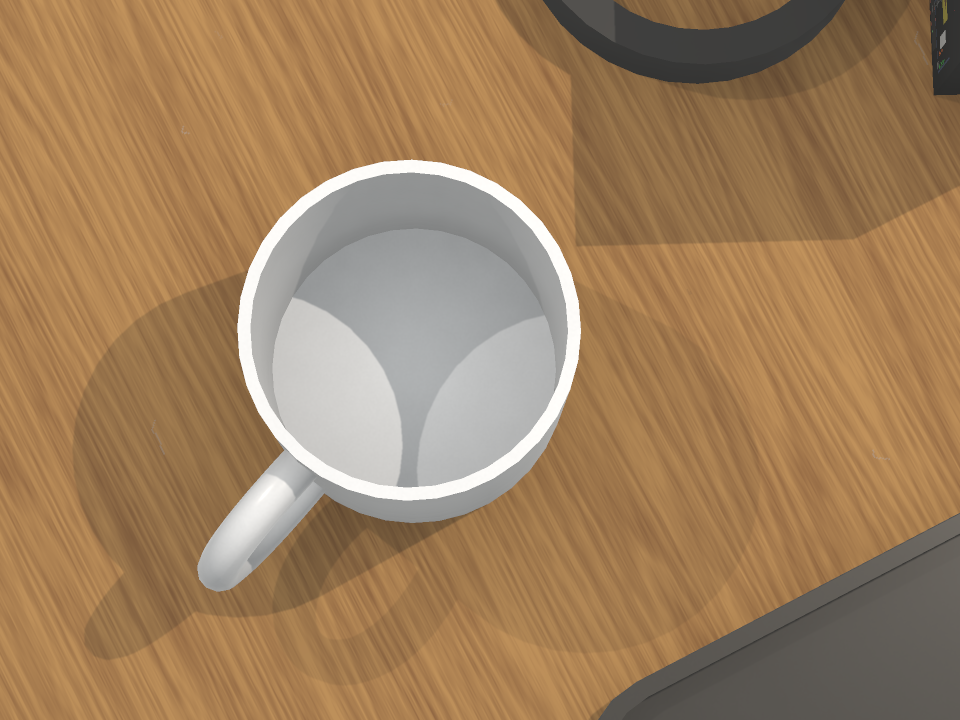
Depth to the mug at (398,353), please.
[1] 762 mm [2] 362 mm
[1] 762 mm
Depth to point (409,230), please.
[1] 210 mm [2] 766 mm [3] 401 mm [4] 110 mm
[2] 766 mm
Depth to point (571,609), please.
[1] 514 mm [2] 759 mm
[2] 759 mm
